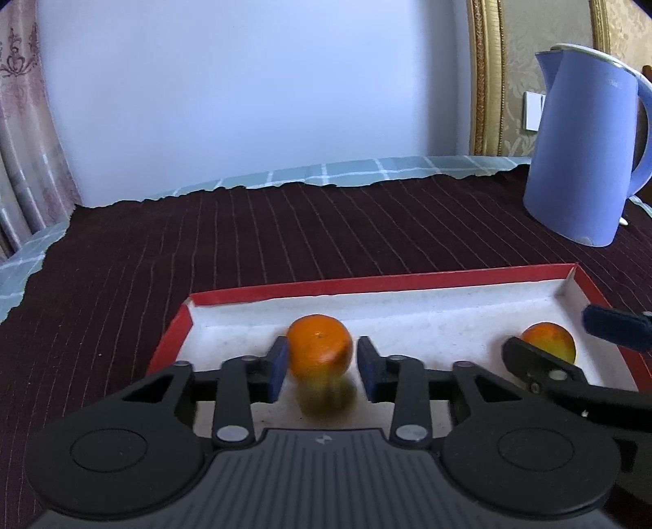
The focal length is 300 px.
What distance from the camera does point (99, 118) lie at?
0.64m

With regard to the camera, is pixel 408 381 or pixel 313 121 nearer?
pixel 408 381

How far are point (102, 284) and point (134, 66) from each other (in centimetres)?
66.8

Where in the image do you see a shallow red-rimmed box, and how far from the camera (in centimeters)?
(367,283), 20.7 centimeters

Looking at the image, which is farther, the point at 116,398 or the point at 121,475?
the point at 116,398

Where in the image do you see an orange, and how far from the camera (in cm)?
(320, 346), 16.5 cm

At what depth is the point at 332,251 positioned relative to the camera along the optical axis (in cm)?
29.5

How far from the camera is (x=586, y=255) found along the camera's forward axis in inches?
9.91

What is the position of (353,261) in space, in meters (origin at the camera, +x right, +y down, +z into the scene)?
(0.028, -0.009, 0.281)

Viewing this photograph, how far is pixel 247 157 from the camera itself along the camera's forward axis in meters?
0.74

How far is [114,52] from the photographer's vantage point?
0.52 meters

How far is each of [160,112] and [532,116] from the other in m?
0.92

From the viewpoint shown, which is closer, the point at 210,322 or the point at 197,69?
the point at 210,322

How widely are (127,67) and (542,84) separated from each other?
3.387 feet

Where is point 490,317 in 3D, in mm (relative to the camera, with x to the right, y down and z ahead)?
(126, 35, 205)

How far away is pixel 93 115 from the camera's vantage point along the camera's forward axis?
633mm

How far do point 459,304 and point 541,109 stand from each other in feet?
2.01

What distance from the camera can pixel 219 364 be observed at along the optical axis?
7.84 inches

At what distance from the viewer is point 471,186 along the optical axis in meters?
0.39
